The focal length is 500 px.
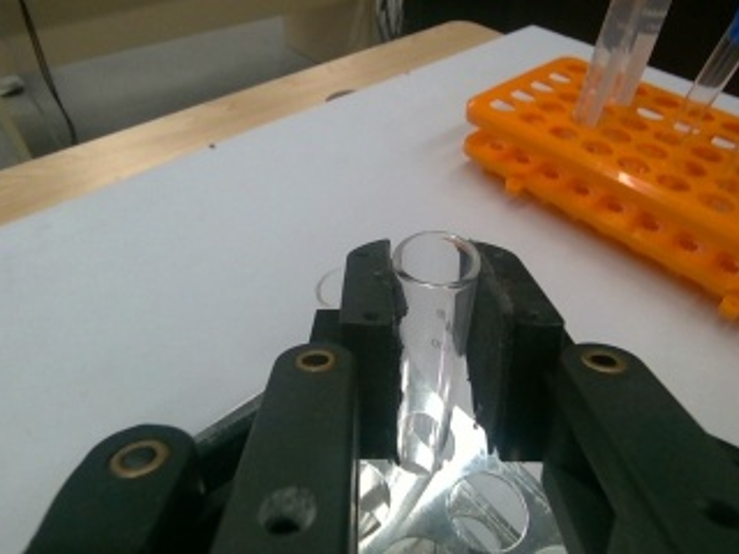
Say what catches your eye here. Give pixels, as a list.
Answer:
- clear uncapped tube (435,347)

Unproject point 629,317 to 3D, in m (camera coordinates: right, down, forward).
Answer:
(0.136, 0.021, 0.260)

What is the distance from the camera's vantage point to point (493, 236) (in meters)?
0.303

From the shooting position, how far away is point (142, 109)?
170.8cm

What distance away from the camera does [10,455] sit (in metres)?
0.202

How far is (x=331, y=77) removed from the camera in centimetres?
50.0

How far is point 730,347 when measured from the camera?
0.246m

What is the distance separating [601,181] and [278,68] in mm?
1918

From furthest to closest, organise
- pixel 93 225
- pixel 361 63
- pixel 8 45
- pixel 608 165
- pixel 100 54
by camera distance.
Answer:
1. pixel 100 54
2. pixel 8 45
3. pixel 361 63
4. pixel 93 225
5. pixel 608 165

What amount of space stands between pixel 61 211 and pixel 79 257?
5.1 cm

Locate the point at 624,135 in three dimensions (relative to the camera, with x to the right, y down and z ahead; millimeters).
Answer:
(154, -86, 299)

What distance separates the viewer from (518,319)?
0.079m

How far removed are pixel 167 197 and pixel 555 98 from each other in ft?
0.863

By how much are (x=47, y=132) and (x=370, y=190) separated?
5.054 ft

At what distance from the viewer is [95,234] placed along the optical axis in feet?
0.983

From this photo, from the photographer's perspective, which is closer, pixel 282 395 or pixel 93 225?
pixel 282 395

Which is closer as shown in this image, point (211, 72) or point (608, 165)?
point (608, 165)

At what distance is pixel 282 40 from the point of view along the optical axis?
215.0 cm
